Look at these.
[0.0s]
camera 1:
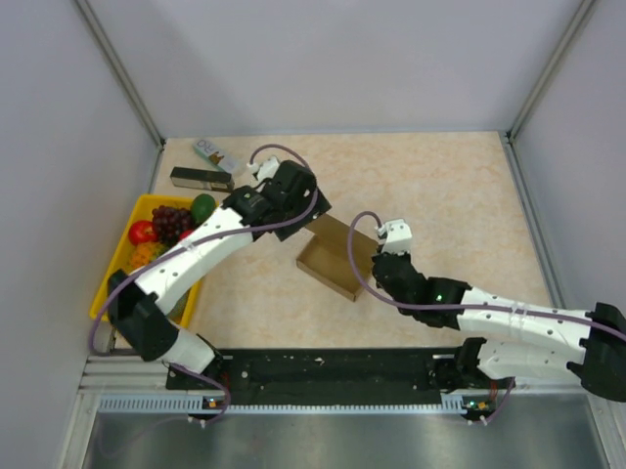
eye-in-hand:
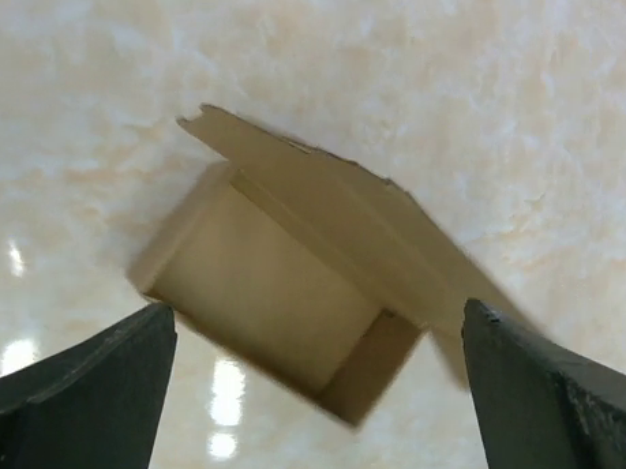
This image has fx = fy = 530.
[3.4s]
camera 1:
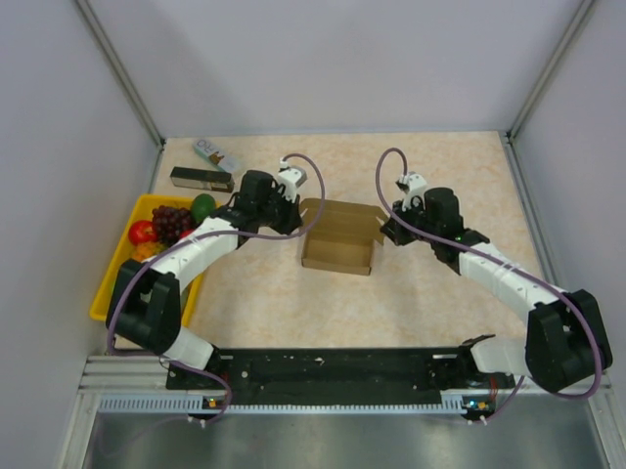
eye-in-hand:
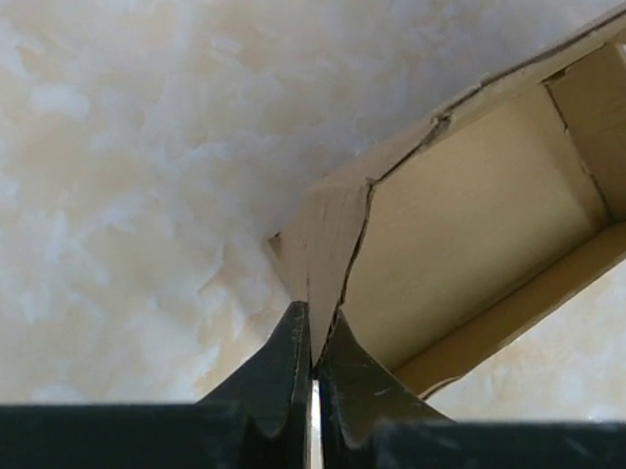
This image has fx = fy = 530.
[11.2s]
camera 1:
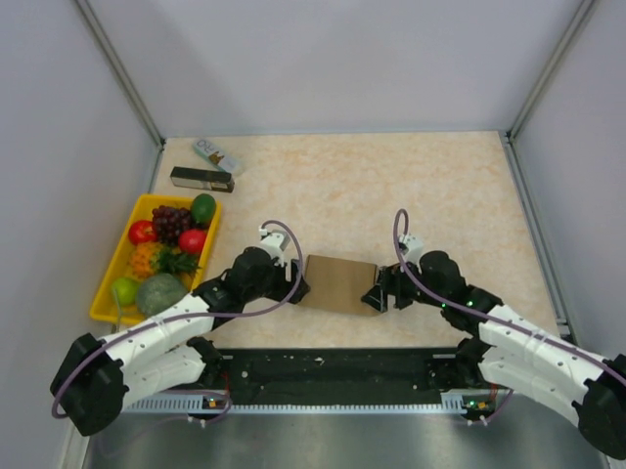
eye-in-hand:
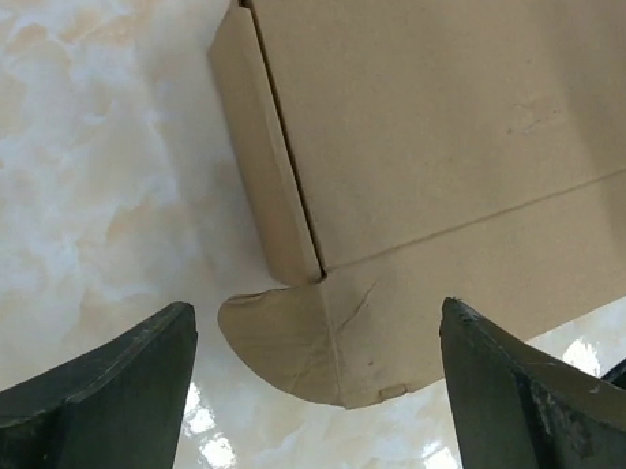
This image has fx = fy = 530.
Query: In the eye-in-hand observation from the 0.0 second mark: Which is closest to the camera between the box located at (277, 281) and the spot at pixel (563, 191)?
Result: the box located at (277, 281)
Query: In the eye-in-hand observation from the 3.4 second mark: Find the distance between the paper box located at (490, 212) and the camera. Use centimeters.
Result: approx. 27.7 cm
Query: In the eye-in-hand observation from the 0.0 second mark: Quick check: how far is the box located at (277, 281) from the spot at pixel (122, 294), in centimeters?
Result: approx. 10.7 cm
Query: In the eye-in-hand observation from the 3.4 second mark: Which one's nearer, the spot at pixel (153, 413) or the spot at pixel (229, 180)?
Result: the spot at pixel (153, 413)
